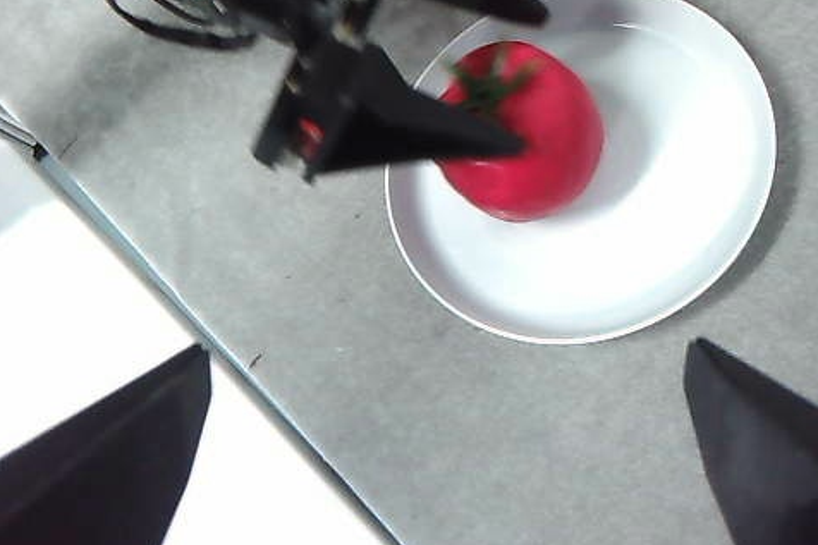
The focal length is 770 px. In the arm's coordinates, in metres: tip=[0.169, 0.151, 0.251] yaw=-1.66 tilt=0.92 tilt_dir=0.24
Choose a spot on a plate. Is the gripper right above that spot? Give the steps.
Plate: pixel (677, 200)
Going straight down, the gripper lands at: (668, 505)
Offset right in the picture: about 0.021 m
Offset up in the picture: about 0.127 m
Picture right, in the arm's axes = (cos(yaw), sin(yaw)) = (cos(-1.66), sin(-1.66)) = (-0.089, -0.996)
Picture up, in the arm's axes = (-sin(yaw), cos(yaw)) = (0.996, -0.089)
Move = offset right * picture right + offset up * picture up = 0.021 * (-0.089, -0.996) + 0.127 * (0.996, -0.089) = (0.125, -0.032) m
Target = tip + move = (0.169, 0.151) + (0.125, -0.032) = (0.294, 0.119) m
Distance to move = sqrt(0.125^2 + (-0.032)^2) = 0.129 m
Lined up (within 0.02 m)? 0.129 >= 0.02, so no
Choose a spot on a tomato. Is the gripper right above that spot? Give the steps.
Tomato: pixel (547, 140)
Going straight down, the gripper lands at: (668, 505)
Offset right in the picture: about -0.023 m
Offset up in the picture: about 0.136 m
Picture right, in the arm's axes = (cos(yaw), sin(yaw)) = (cos(-1.66), sin(-1.66)) = (-0.089, -0.996)
Picture up, in the arm's axes = (-sin(yaw), cos(yaw)) = (0.996, -0.089)
Move = offset right * picture right + offset up * picture up = -0.023 * (-0.089, -0.996) + 0.136 * (0.996, -0.089) = (0.138, 0.011) m
Target = tip + move = (0.169, 0.151) + (0.138, 0.011) = (0.307, 0.162) m
Distance to move = sqrt(0.138^2 + 0.011^2) = 0.138 m
Lined up (within 0.02 m)? 0.138 >= 0.02, so no
